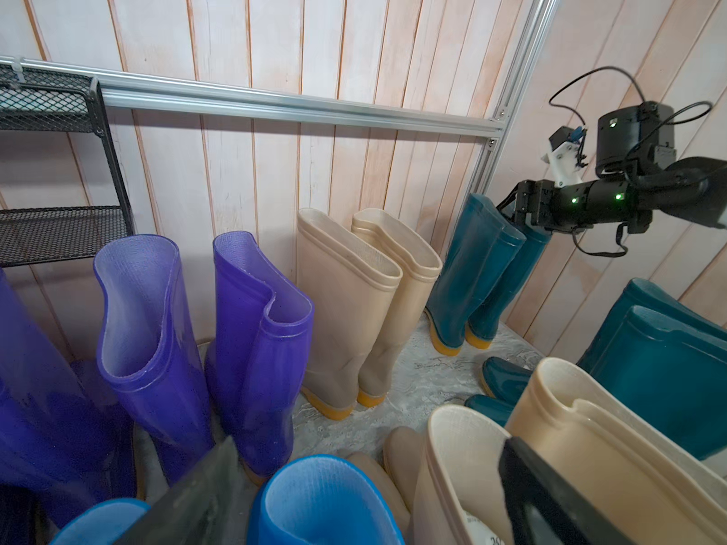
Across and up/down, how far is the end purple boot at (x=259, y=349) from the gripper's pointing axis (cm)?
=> It's 8.9 centimetres to the left and 7.3 centimetres down in the gripper's frame.
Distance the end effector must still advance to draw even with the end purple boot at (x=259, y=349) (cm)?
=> 13.7 centimetres in the pointing direction.
